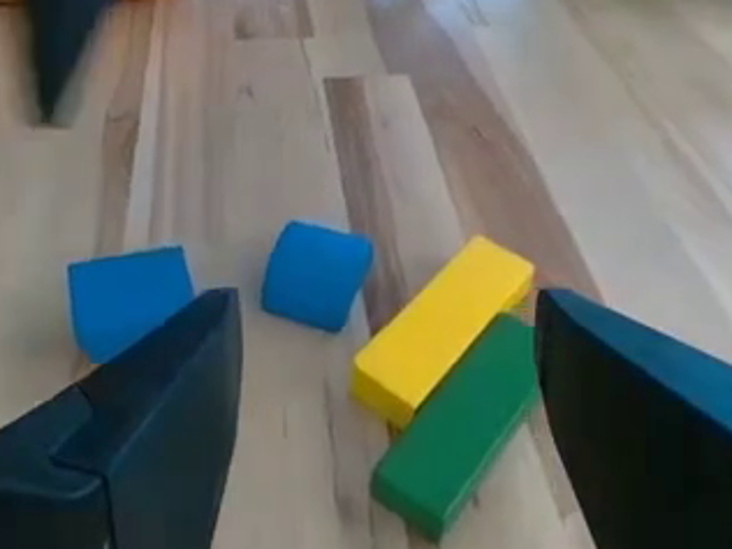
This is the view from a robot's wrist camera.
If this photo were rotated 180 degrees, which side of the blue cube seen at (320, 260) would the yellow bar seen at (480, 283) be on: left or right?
Left.

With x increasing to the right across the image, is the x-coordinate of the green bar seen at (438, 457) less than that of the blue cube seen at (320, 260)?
No.

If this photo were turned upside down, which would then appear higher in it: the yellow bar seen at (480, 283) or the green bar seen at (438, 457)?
The green bar.

